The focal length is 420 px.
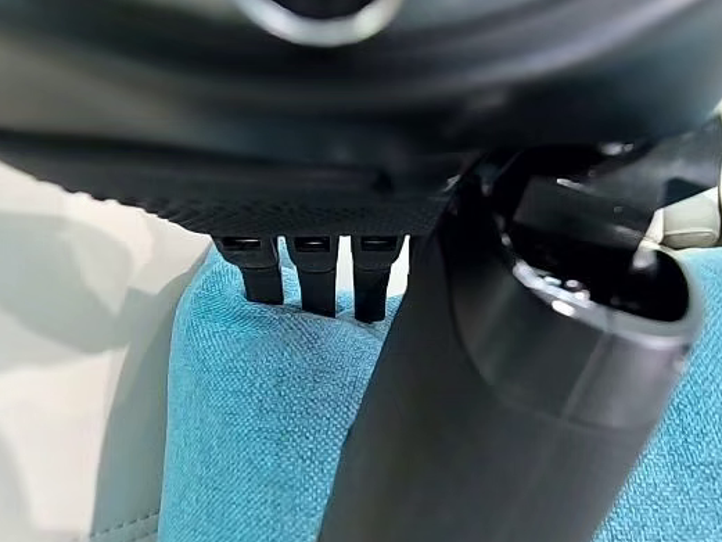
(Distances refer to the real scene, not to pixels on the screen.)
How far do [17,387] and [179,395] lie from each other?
54 mm

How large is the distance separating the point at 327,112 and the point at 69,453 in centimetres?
17.2

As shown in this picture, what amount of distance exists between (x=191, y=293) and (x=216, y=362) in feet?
0.116

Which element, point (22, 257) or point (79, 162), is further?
point (22, 257)

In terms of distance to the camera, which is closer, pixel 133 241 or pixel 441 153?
pixel 441 153

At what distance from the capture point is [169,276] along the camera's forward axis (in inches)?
7.59

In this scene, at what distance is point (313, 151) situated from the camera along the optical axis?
5.8cm

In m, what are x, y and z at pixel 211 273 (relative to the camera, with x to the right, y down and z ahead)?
(-0.059, 0.001, 0.166)

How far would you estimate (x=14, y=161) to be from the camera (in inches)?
2.39

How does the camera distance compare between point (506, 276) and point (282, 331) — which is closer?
point (506, 276)

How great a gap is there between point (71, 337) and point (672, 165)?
188 millimetres

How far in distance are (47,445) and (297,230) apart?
136 mm

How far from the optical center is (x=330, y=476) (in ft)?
0.412

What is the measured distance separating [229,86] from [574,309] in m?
0.053

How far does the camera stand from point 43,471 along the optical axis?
150 mm

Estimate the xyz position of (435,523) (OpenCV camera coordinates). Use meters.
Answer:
(0.014, 0.046, 0.076)

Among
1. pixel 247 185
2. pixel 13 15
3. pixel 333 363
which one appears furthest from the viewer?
pixel 333 363

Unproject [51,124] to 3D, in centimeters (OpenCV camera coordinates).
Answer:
(-4.0, -1.9, 5.5)

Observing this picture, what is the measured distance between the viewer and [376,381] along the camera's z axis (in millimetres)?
92

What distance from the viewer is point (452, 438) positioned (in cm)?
7.0

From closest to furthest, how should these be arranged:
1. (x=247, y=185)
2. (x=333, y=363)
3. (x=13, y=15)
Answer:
(x=13, y=15)
(x=247, y=185)
(x=333, y=363)

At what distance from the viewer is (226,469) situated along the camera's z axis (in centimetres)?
12.7

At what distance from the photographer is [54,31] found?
4.5 centimetres
